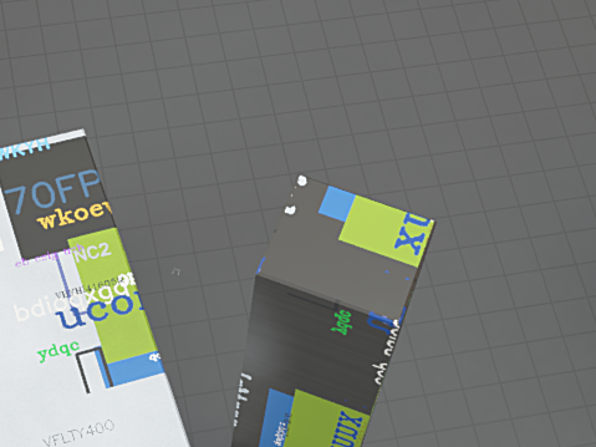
(1) Pixel <256, 431> to the box @ <319, 352>, how far?
(A) 13 centimetres (B) 4 centimetres (C) 7 centimetres
Solution: (C) 7 centimetres
(2) Hey, which is nearer the camera, the box @ <319, 352> or pixel <299, 21>?
(A) the box @ <319, 352> (B) pixel <299, 21>
Solution: (A) the box @ <319, 352>
(3) Find the real distance, not the image one, between pixel <299, 21> and pixel <330, 202>.
(A) 29 centimetres (B) 61 centimetres
Solution: (A) 29 centimetres
(4) Is pixel <361, 422> nearer to the camera than pixel <31, 159>, or the other way round?
(A) pixel <31, 159> (B) pixel <361, 422>
Solution: (B) pixel <361, 422>
